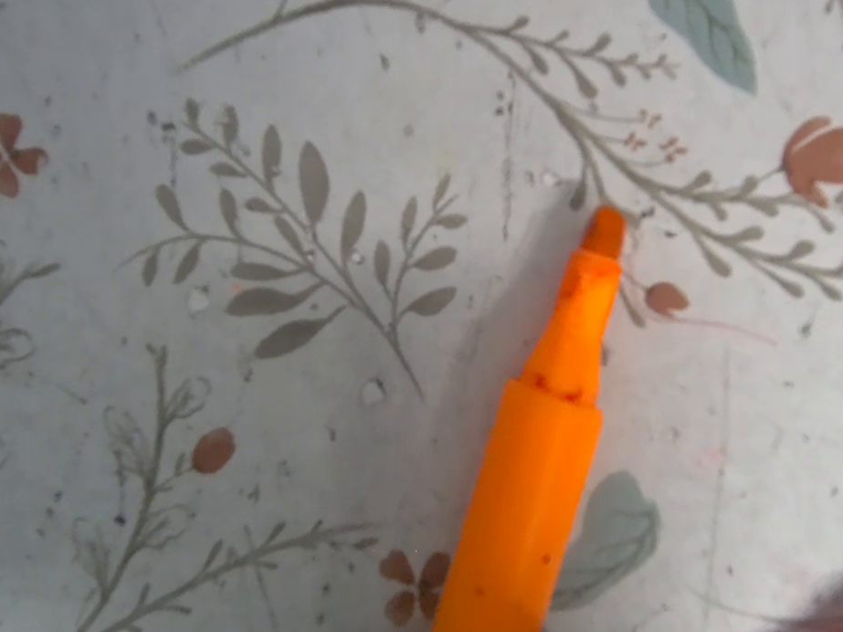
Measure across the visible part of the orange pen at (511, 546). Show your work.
Physical span ≈ 1.4 cm
Edges: (462, 532), (561, 561)
Span in the image = √((561 - 462)² + (561 - 532)²) = 103 px
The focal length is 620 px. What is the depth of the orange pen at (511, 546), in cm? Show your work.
Distance from the camera = focal length × physical span / span in the image = 620 × 1.4 / 103 = 8.4 cm
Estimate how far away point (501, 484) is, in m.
0.085
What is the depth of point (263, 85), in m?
0.098
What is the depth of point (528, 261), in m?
0.097
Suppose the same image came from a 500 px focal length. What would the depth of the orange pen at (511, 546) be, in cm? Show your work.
Distance from the camera = focal length × physical span / span in the image = 500 × 1.4 / 103 = 6.8 cm
